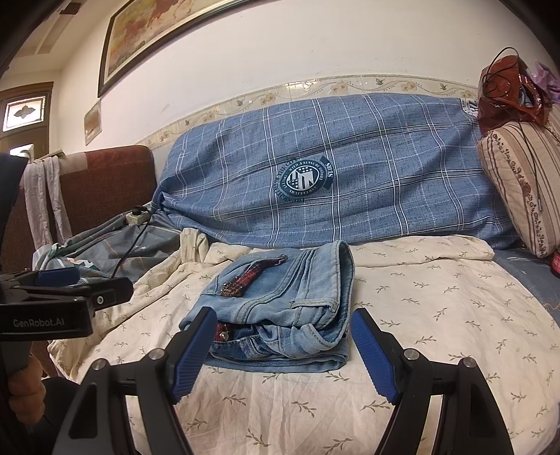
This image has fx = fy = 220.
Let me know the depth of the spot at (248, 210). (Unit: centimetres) 56.3
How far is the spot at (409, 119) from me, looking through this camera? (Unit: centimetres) 47.2
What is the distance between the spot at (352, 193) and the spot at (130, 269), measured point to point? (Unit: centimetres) 56.9
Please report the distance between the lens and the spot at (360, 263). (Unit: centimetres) 39.3
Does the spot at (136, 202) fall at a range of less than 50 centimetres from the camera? nope
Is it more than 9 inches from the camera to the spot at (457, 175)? yep
